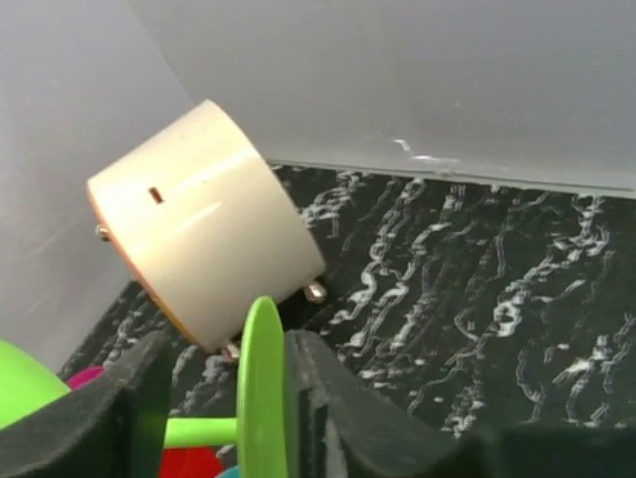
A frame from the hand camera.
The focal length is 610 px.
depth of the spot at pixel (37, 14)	0.788 metres.
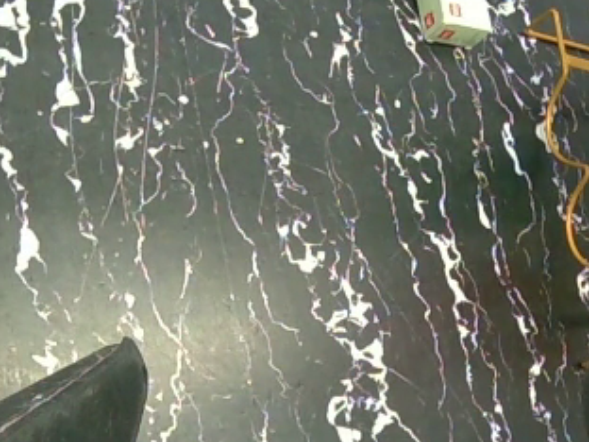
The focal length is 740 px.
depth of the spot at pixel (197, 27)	0.569 metres.
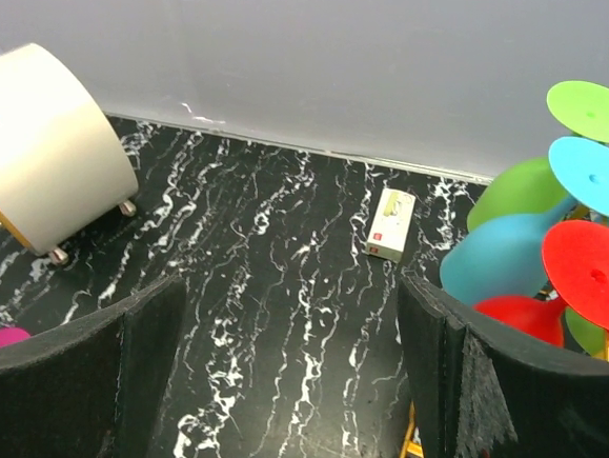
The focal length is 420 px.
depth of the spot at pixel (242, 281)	0.620 metres.
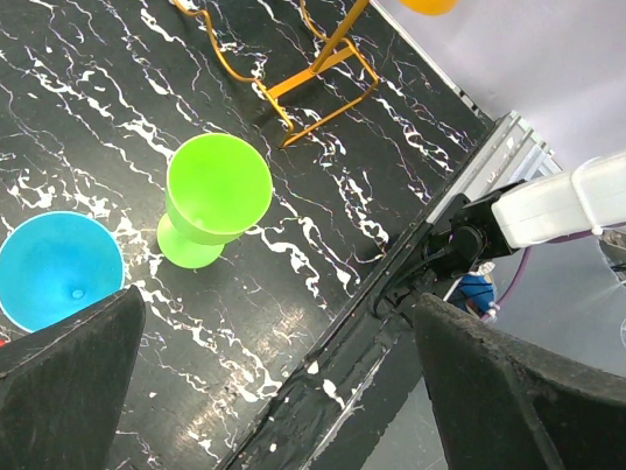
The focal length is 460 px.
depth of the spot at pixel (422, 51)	0.701 metres.
